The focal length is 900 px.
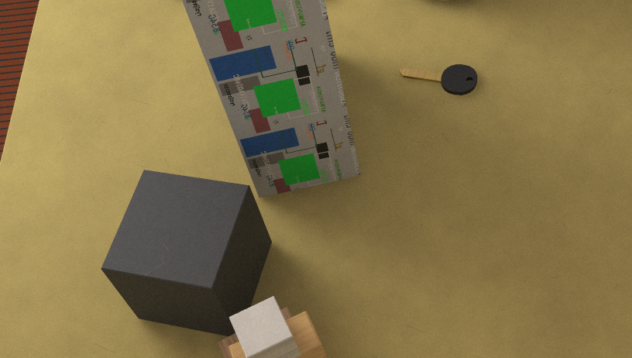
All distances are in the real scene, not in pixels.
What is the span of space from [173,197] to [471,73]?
0.662ft

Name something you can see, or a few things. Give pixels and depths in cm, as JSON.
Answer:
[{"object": "key", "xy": [448, 78], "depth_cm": 54.6}, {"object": "block", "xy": [265, 335], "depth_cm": 40.1}]

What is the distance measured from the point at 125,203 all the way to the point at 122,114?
2.71 inches

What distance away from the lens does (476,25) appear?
0.569m

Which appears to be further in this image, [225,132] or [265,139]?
[225,132]

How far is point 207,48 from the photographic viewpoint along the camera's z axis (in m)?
0.416

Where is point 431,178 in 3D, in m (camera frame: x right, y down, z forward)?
(0.065, 0.000, 0.512)

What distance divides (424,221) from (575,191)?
0.275 ft

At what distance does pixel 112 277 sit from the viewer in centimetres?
44.8

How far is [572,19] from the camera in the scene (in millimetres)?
560

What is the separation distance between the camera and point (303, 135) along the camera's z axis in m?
0.481

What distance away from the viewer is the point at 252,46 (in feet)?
1.375

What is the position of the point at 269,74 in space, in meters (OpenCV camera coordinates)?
(-0.022, -0.051, 0.437)

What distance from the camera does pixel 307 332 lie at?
423mm

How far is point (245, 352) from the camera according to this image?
1.306ft

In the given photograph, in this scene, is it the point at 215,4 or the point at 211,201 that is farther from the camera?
the point at 211,201

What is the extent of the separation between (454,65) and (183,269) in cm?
22.0

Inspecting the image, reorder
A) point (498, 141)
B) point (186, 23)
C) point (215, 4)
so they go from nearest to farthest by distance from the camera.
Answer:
1. point (215, 4)
2. point (498, 141)
3. point (186, 23)
